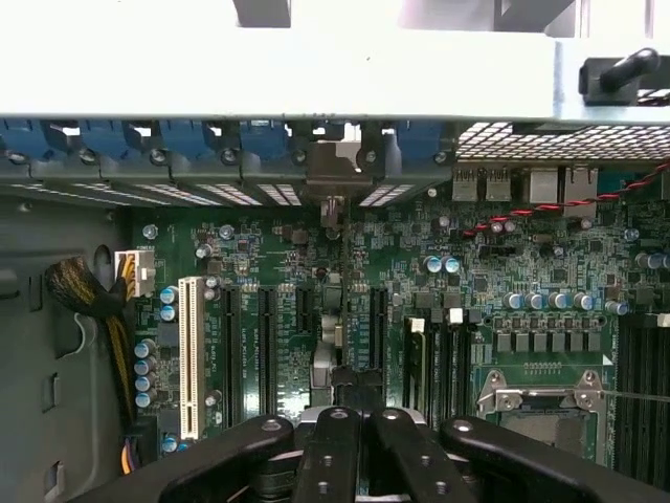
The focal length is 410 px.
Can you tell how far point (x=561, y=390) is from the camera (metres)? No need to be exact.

Around 0.23 metres.

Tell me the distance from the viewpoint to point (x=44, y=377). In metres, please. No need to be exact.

Around 0.17 metres.

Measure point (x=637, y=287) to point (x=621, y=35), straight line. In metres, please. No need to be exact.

Around 0.15 metres.

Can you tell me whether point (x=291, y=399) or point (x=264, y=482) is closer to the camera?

Point (x=264, y=482).

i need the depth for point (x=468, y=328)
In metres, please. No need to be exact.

Around 0.22 metres.

